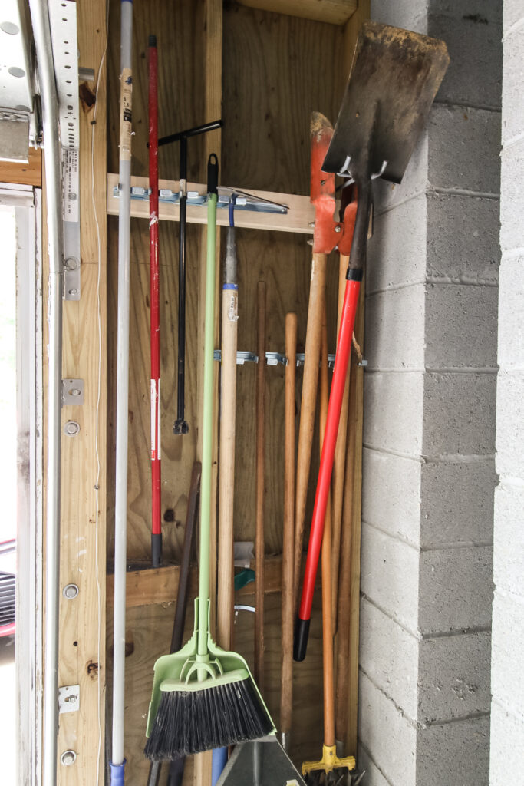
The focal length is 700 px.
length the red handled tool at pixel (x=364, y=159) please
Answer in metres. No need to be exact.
1.4 metres.
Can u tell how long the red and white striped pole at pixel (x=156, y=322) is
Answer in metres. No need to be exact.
1.2 metres.
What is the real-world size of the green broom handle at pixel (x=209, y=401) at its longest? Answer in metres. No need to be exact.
1.1 metres.
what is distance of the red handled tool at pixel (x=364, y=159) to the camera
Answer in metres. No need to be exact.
1.5 metres.
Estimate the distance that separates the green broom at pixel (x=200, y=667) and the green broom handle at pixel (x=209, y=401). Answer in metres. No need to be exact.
0.6 metres.
